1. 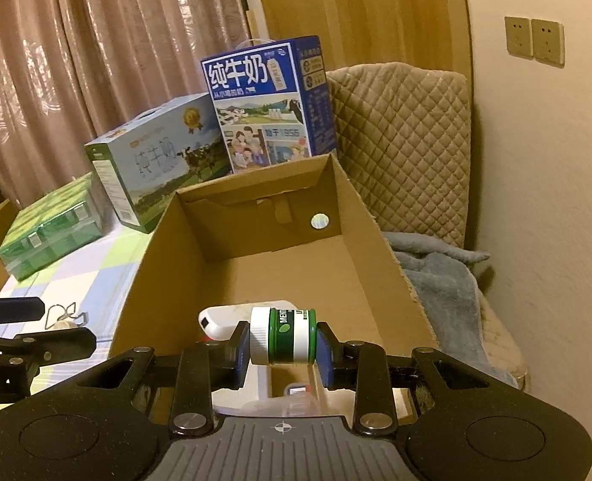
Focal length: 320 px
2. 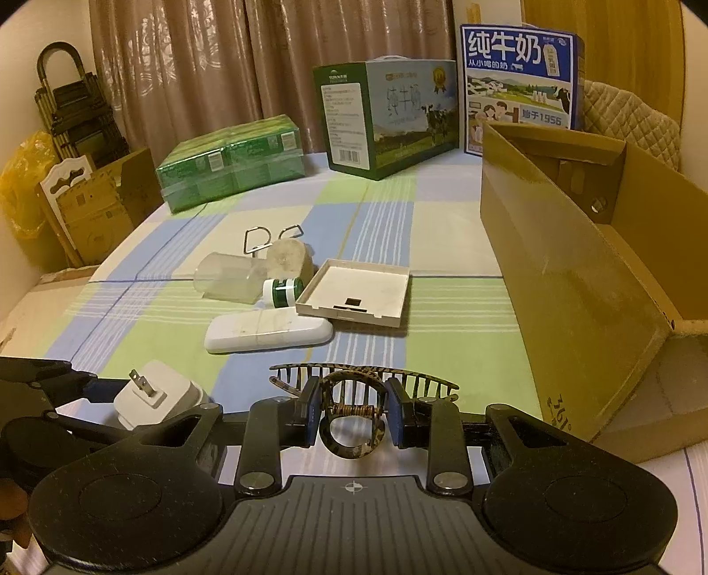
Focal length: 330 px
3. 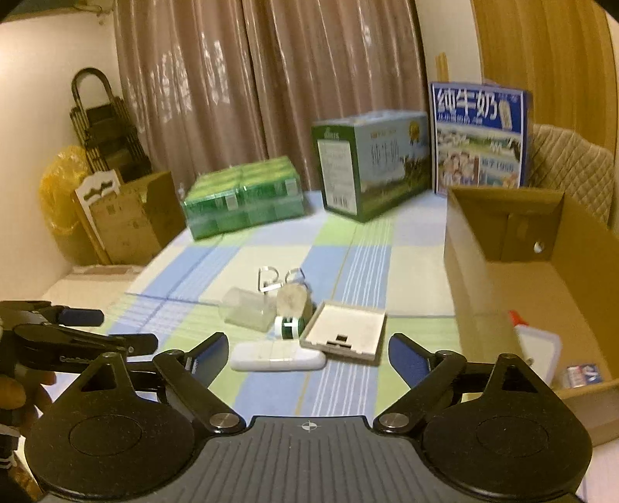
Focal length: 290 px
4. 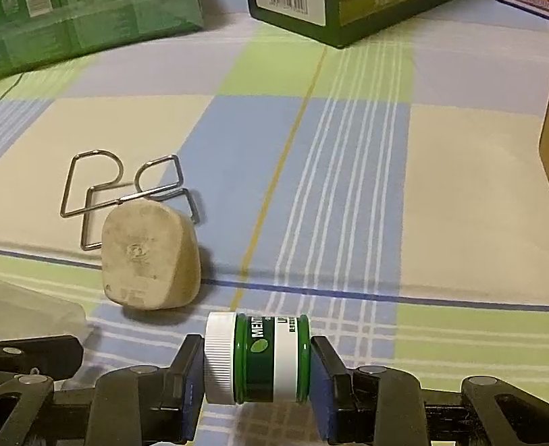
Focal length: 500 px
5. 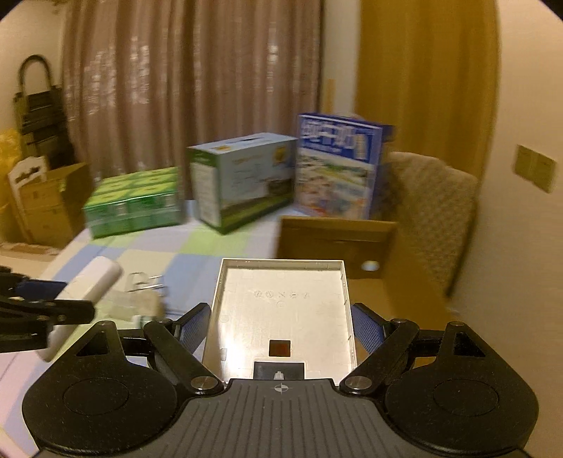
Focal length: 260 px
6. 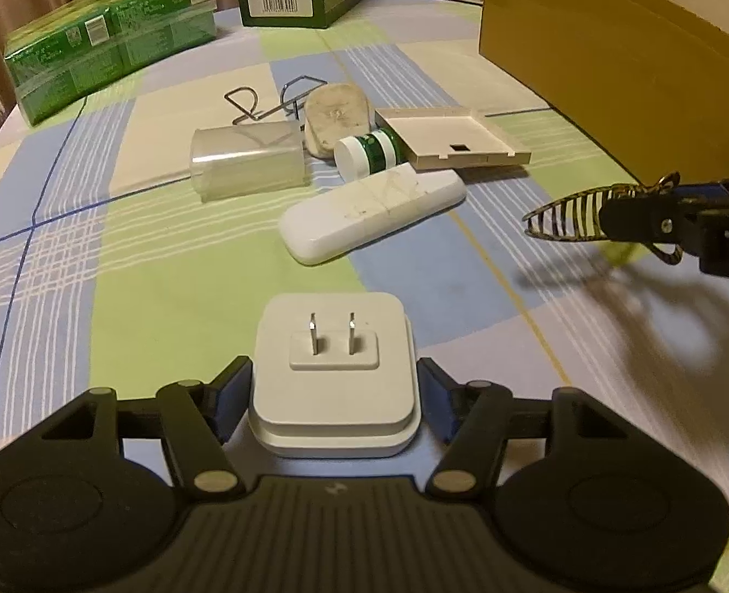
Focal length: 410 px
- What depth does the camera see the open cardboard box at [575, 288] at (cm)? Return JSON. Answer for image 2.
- {"estimate_cm": 14.3}
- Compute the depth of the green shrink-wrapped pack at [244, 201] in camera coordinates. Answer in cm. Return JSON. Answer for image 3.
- {"estimate_cm": 60.6}
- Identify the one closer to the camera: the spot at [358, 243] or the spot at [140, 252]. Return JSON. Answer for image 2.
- {"estimate": "spot at [358, 243]"}
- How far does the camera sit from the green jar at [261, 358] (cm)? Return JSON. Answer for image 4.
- {"estimate_cm": 13.5}
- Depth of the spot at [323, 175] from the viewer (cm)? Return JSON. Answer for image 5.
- {"estimate_cm": 65.3}
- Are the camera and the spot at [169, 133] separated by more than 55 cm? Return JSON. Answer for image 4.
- {"estimate": false}
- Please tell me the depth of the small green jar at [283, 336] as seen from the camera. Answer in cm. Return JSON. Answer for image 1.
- {"estimate_cm": 13.2}
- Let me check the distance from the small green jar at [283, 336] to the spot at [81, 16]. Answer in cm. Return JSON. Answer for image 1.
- {"estimate_cm": 172.5}
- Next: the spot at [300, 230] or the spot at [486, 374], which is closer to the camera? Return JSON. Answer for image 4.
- {"estimate": "spot at [486, 374]"}
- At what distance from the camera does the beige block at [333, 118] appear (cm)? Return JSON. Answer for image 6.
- {"estimate_cm": 25.5}
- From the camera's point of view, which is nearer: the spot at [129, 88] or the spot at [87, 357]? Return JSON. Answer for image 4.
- {"estimate": "spot at [87, 357]"}
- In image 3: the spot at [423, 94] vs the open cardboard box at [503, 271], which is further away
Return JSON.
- {"estimate": "spot at [423, 94]"}
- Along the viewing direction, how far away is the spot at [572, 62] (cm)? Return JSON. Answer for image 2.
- {"estimate_cm": 33.7}
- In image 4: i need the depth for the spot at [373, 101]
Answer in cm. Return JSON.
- {"estimate_cm": 35.7}
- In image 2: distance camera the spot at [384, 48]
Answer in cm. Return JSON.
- {"estimate_cm": 108.2}
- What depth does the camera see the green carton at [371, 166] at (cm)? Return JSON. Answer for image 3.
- {"estimate_cm": 53.9}
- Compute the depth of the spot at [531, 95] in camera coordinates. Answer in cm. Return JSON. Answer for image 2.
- {"estimate_cm": 43.3}
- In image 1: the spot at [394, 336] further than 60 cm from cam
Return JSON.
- {"estimate": false}
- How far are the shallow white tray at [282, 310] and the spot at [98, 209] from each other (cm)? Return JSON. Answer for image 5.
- {"estimate_cm": 64.0}
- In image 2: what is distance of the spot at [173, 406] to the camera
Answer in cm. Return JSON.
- {"estimate_cm": 19.2}
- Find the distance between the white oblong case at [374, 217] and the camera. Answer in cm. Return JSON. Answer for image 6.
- {"estimate_cm": 21.6}
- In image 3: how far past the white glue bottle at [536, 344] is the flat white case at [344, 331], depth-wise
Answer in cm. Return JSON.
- {"estimate_cm": 13.1}
